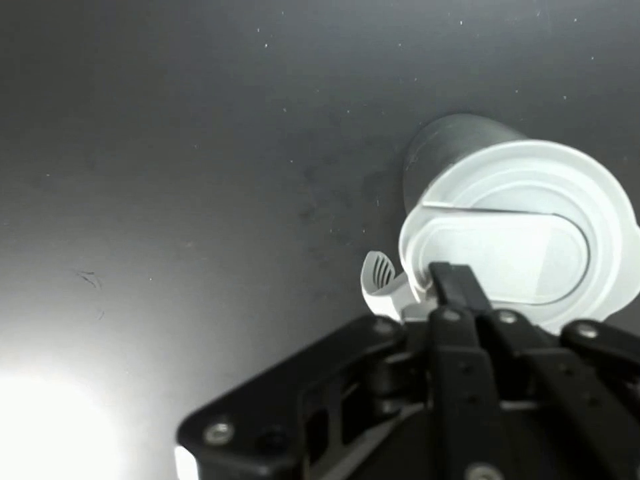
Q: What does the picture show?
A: A black robotic gripper reaches toward a gray container with a pale plastic lid on a dark, glossy surface.
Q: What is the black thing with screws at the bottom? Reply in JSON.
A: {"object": "robotic gripper"}
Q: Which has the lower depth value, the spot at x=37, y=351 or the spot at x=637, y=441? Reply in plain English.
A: Between the spot at x=37, y=351 and the spot at x=637, y=441, the lens is nearest to the spot at x=637, y=441.
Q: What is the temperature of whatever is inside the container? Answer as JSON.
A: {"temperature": null, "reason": "can't be told from the photo"}
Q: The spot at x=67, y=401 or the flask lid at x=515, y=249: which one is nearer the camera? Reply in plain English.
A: In the depth comparison of the spot at x=67, y=401 and the flask lid at x=515, y=249, the closer one is the flask lid at x=515, y=249.
